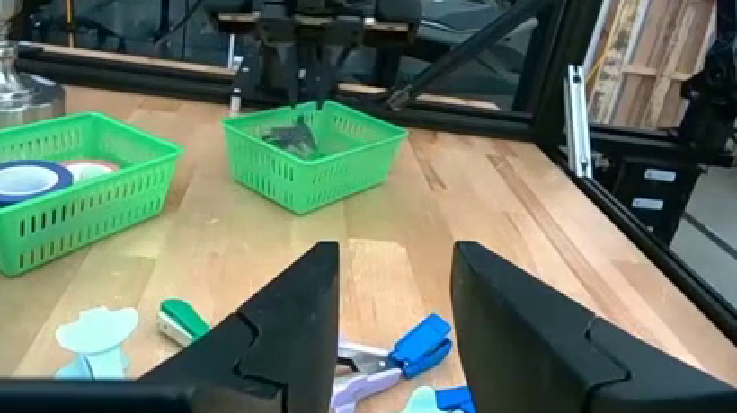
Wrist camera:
If a hook dragged the green tray seen at [24, 234] horizontally until it reached the nearer side edge of the picture, would it move left or right?

left

For the blue tape roll to come early in a sideways sweep across the picture, which side should the sweep start on, left or right?

left

Suppose the blue tape roll gets nudged to the right in the picture; would it end up more centred?

yes

